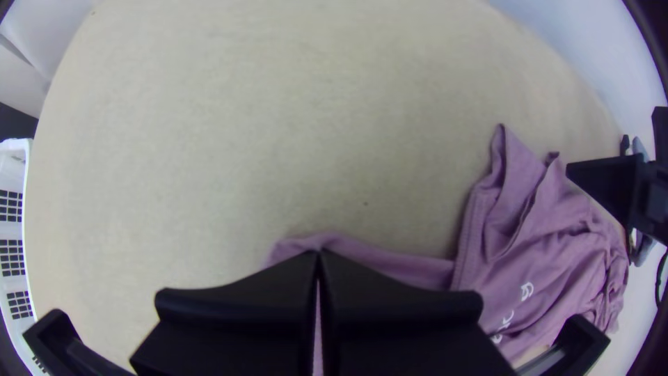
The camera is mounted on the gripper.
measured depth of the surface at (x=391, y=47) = 14.7 cm
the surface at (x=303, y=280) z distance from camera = 6.4 cm
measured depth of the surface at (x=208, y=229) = 13.2 cm
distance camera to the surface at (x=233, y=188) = 13.5 cm
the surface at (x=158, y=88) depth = 13.9 cm
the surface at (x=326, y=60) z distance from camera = 14.4 cm
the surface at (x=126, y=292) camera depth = 12.4 cm
